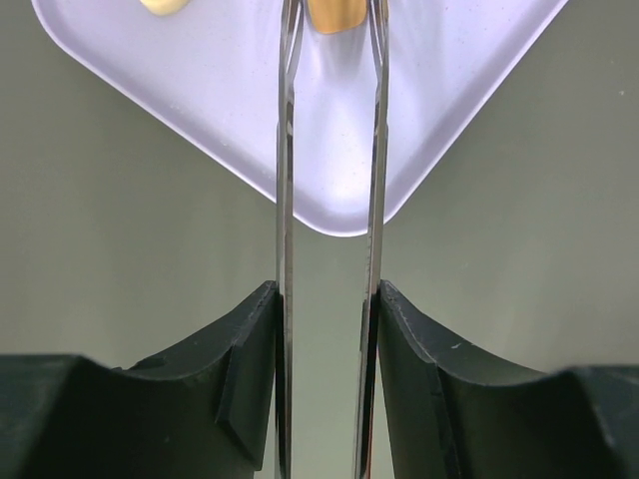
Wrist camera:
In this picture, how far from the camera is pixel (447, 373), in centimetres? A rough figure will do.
It's about 6 cm away.

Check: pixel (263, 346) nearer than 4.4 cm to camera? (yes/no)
No.

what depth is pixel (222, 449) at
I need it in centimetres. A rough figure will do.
The depth is 7 cm.

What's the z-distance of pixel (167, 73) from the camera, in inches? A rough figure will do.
That's 8 in.

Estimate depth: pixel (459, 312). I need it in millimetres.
Maybe 230 mm.

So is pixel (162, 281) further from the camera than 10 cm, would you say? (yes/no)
Yes.

